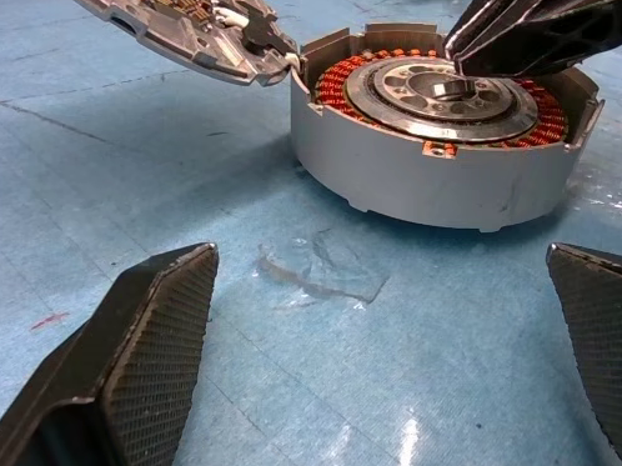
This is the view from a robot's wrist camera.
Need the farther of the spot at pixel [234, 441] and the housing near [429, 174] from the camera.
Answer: I'd go with the housing near [429, 174].
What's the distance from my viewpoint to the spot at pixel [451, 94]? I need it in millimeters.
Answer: Estimated at 140 millimeters.
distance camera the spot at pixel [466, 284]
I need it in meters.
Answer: Depth: 0.124 meters.
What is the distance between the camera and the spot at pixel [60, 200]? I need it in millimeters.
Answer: Around 139 millimeters.
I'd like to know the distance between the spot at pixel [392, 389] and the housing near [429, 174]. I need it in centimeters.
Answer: Estimated: 5.0 centimeters.
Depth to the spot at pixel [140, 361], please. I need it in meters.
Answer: I'd say 0.068 meters.
